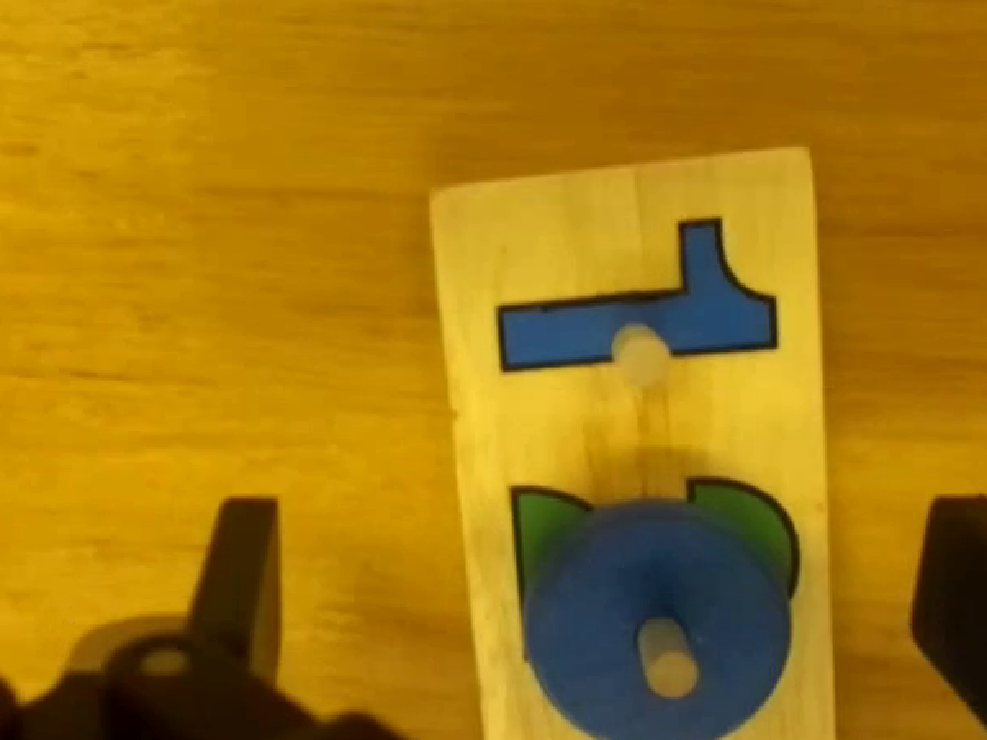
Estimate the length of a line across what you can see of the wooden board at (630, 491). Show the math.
True size ≈ 5.7 cm
Edges: (460, 509), (826, 471)
Size in the image = √((826 − 460)² + (509 − 471)²) = 368 px
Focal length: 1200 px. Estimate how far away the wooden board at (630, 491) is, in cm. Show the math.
Distance = focal length × true size / size in the image = 1200 × 5.7 / 368 = 18.6 cm
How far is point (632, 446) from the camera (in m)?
0.19
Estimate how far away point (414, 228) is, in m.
0.18
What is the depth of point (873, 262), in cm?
17.9
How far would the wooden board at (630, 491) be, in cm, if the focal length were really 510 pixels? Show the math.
Distance = focal length × true size / size in the image = 510 × 5.7 / 368 = 7.9 cm
